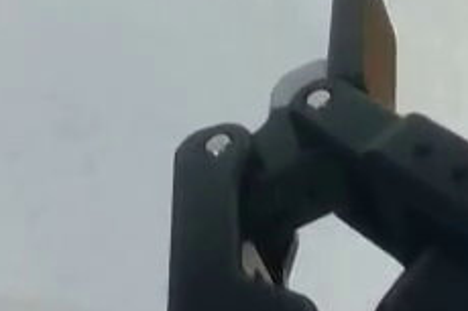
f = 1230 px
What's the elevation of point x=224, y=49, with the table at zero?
about 0 millimeters
